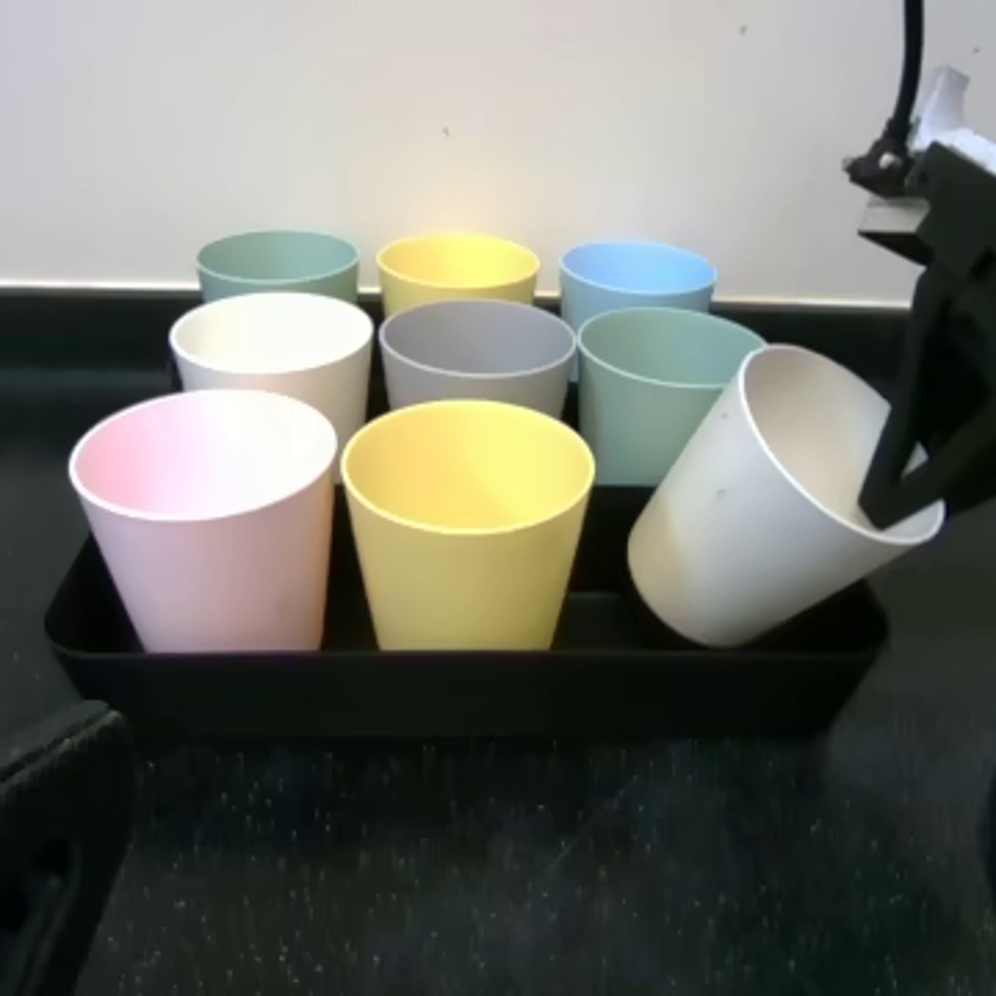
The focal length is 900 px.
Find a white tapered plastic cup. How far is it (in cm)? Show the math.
Position in the image: (753, 513)
Opposite edges: (711, 405), (820, 601)
Span in the image = sqrt((820 - 711)^2 + (601 - 405)^2) = 224 px
Real span ≈ 6.6 cm
Depth = focal length * real span / span in the image = 900 * 6.6 / 224 = 26.5 cm
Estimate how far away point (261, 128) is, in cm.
43.8
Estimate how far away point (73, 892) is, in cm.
9.0
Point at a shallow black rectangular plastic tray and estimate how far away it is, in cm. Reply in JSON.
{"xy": [480, 687], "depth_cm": 27.2}
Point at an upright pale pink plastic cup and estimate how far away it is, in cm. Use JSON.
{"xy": [203, 527], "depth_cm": 23.7}
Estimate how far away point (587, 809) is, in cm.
27.1
